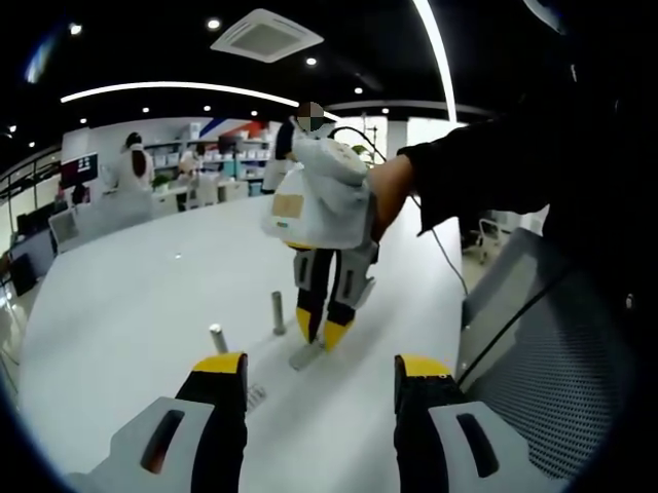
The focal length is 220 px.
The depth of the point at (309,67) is 280.5 centimetres.
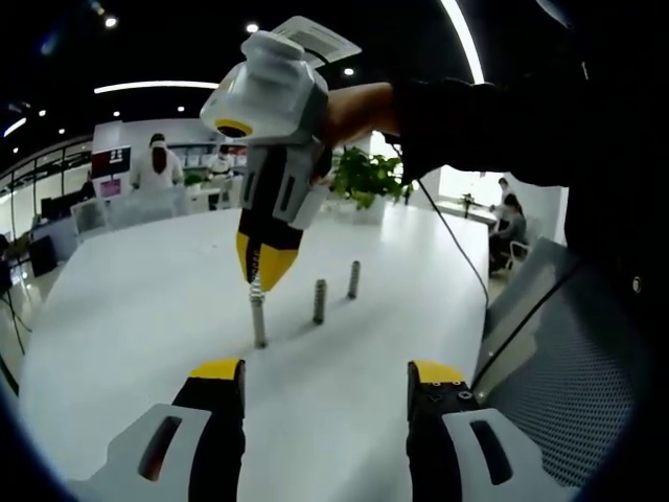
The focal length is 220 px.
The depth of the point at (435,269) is 49.0 centimetres.
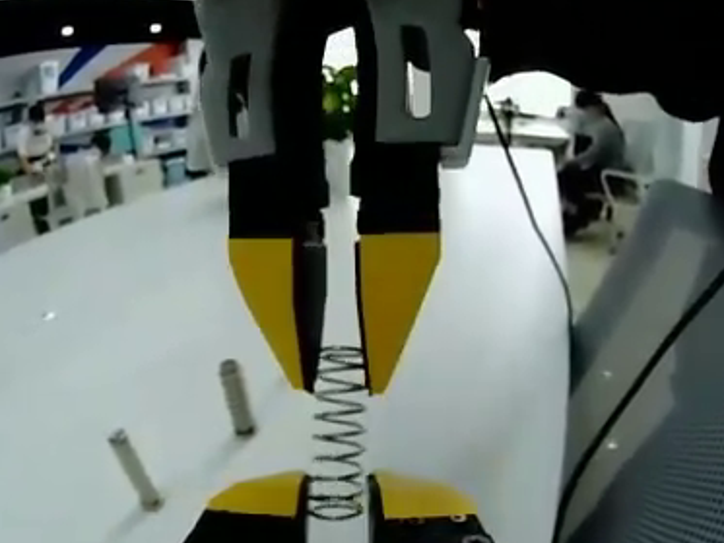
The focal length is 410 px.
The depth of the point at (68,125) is 334.5 centimetres.
